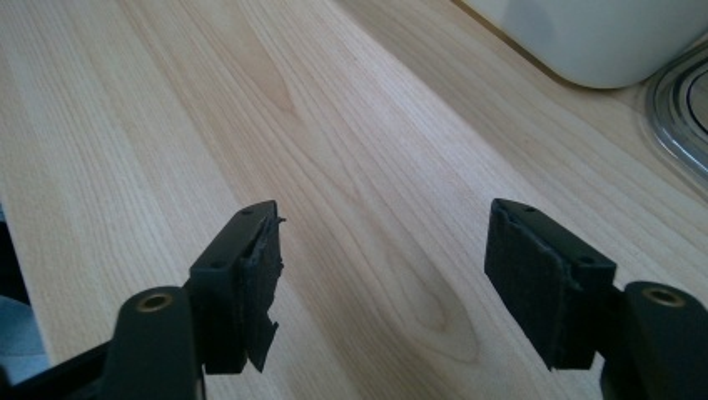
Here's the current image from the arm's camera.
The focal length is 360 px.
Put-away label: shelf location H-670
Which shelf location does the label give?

The label gives shelf location H-670.

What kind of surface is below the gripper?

It is a flat, light-coloured surface with a wood grain.

Quick one: depth of the surface at (443, 77) (centimetres)?

15.9

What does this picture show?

An open black gripper is held over a pale wood-grain surface, with part of a smooth white object and a round, ringed metallic-looking object at the upper right.

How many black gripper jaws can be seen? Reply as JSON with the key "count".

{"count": 2}

What distance is the spot at pixel (601, 39) from the camera at (centimetres)?

13.0

